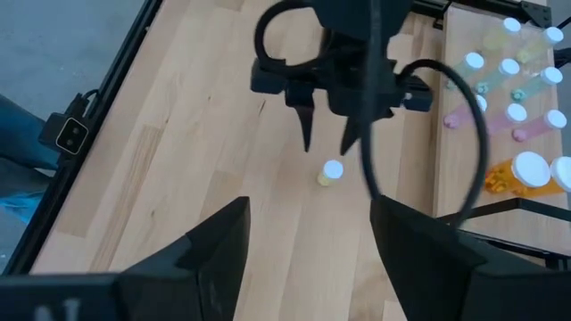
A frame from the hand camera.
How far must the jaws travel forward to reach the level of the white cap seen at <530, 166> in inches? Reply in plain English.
Close to 9.4 inches.
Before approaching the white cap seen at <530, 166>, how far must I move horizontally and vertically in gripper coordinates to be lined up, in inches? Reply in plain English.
The gripper should go 11.8 inches right and 3.2 inches down.
